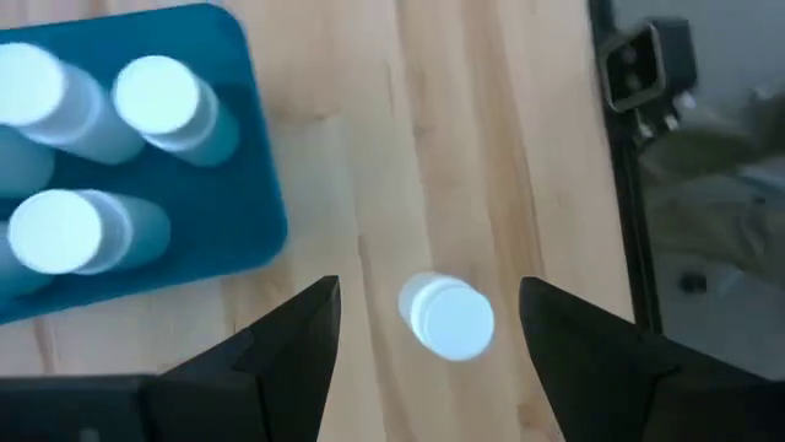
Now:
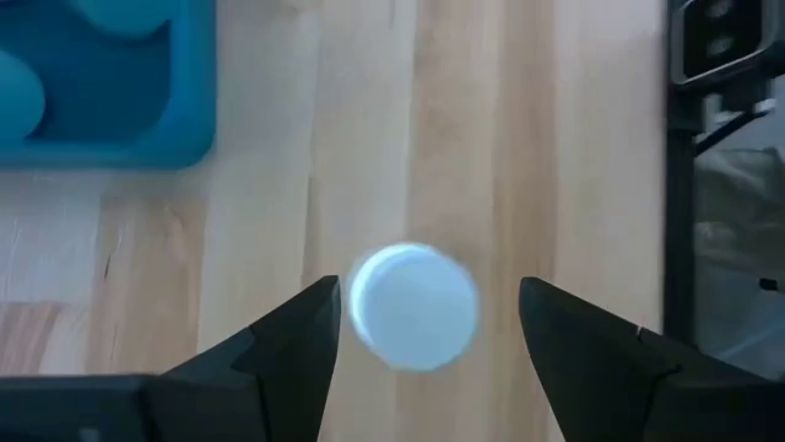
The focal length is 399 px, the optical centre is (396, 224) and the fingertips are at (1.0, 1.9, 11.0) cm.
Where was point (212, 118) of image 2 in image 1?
[283, 214]
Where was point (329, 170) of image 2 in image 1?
[371, 228]
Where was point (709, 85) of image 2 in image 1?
[632, 108]
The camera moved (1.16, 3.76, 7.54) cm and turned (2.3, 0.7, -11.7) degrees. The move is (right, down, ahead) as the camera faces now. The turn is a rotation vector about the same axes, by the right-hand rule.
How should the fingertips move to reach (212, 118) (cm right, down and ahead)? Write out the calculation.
Match in image 1: (283, 214)
Lens distortion: small
Without the rotation = (283, 214) rotated by (-2.3, -0.7, 11.7) degrees = (281, 207)
Shift in y = 207 − 118 = 89 px
Pixels from centre = 207 − 224 = -17 px
Depth = (focal length × move down − pixels from centre × move ahead) / shift = (399 × 3.76 − (-17) × 7.54) / 89 = (1500.24 − (-128.18)) / 89 = 1628.42 / 89 = 18.3 cm
Right of the camera = (x − centre x) × depth / focal length = (212 − 396) × 18.3 / 399 = -8.4 cm
Down from the camera = (y − centre y) × depth / focal length = (118 − 224) × 18.3 / 399 = -4.9 cm
From the fingertips = (right, down, depth) − fingertips = (-8.4, -4.9, 18.3) − (1.0, 1.9, 11.0) = (-9.4, -6.8, 7.3) cm
If I closed now, would that point be between the fingertips? no
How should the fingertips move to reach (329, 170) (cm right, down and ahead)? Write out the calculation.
Match in image 1: (371, 228)
Lens distortion: small
Without the rotation = (371, 228) rotated by (-2.3, -0.7, 11.7) degrees = (364, 238)
Shift in y = 238 − 170 = 68 px
Pixels from centre = 238 − 224 = 14 px
Depth = (focal length × move down − pixels from centre × move ahead) / shift = (399 × 3.76 − 14 × 7.54) / 68 = (1500.24 − 105.56) / 68 = 1394.68 / 68 = 20.5 cm
Right of the camera = (x − centre x) × depth / focal length = (329 − 396) × 20.5 / 399 = -3.4 cm
Down from the camera = (y − centre y) × depth / focal length = (170 − 224) × 20.5 / 399 = -2.8 cm
From the fingertips = (right, down, depth) − fingertips = (-3.4, -2.8, 20.5) − (1.0, 1.9, 11.0) = (-4.4, -4.7, 9.5) cm
If I closed now, would that point be between the fingertips? no
